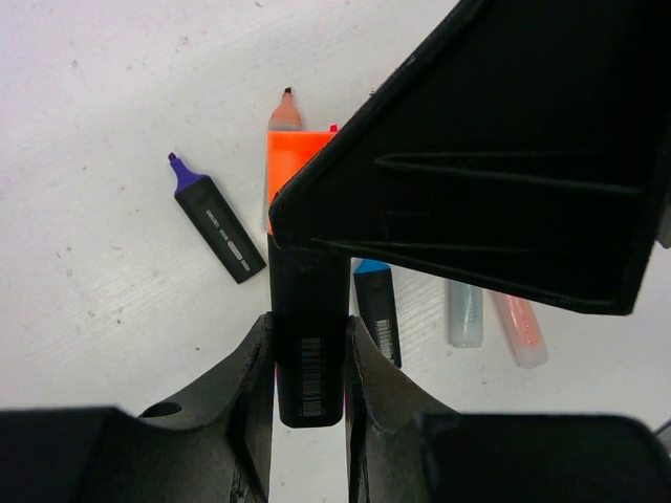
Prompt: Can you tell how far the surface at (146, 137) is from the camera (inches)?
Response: About 11.0 in

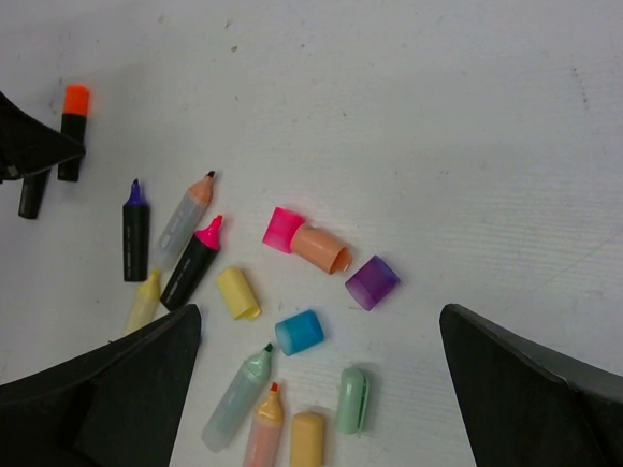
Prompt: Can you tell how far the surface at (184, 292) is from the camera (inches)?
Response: About 14.5 in

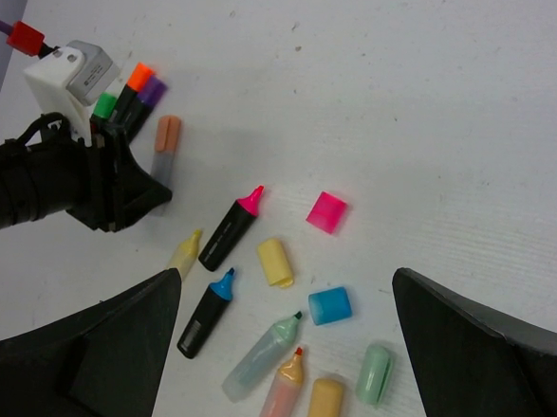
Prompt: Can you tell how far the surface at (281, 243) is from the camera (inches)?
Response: About 13.3 in

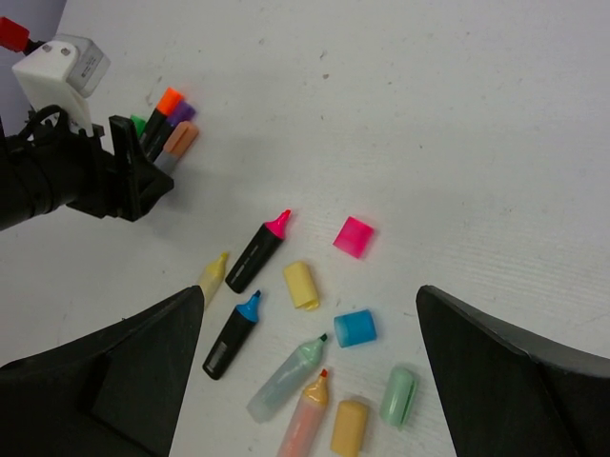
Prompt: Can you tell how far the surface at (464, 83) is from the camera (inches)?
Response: About 12.8 in

